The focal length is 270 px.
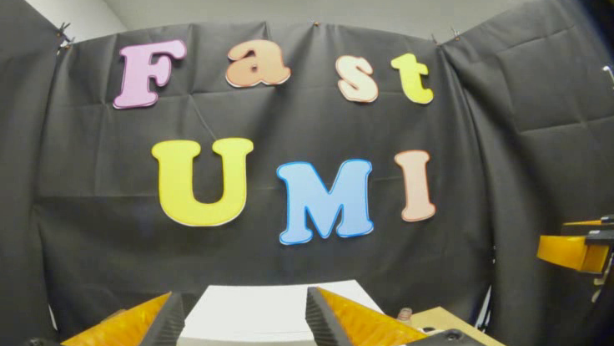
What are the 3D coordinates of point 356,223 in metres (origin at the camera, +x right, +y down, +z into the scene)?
(0.194, 0.212, 0.986)

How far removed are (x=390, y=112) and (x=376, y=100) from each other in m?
0.086

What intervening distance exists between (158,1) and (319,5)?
5.452 ft

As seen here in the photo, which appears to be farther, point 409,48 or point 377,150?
point 409,48

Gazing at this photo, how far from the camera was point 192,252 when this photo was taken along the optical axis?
2.623ft

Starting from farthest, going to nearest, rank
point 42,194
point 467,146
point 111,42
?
1. point 467,146
2. point 111,42
3. point 42,194

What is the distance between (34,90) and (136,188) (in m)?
0.678

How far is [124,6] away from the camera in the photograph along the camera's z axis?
1812 millimetres

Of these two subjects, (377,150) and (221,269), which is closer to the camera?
(221,269)

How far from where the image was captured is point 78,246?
651mm

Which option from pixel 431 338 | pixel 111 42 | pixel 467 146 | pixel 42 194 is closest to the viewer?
pixel 431 338

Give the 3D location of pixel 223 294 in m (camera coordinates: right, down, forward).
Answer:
(-0.210, 0.384, 0.640)

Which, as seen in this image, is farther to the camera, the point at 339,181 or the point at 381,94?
the point at 381,94

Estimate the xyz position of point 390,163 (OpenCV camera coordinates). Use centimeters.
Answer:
(34.9, -4.4, 107.8)

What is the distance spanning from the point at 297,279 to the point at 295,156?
0.509 meters

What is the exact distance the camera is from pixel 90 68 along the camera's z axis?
798 mm

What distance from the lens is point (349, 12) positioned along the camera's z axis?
227.0cm

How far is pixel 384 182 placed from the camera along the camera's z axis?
3.454 ft

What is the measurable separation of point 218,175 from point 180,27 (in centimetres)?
86.8

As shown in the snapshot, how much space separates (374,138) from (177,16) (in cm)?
256.8

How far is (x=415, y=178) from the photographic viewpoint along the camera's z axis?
1.089 metres

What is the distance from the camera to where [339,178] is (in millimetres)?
1000

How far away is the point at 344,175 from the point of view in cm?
100.6
